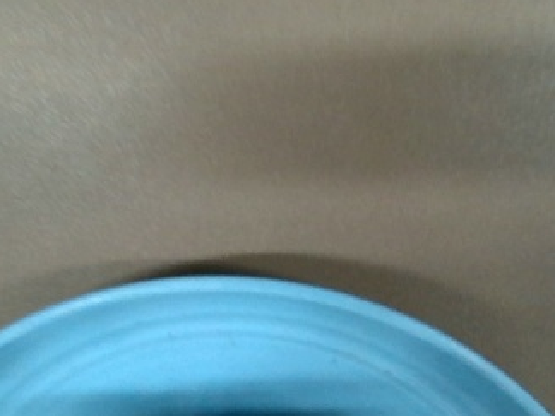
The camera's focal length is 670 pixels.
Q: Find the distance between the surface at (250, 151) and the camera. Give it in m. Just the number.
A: 0.165
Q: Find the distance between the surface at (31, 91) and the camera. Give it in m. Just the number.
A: 0.165
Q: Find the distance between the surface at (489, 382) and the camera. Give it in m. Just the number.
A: 0.145
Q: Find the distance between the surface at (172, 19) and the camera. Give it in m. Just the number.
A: 0.161
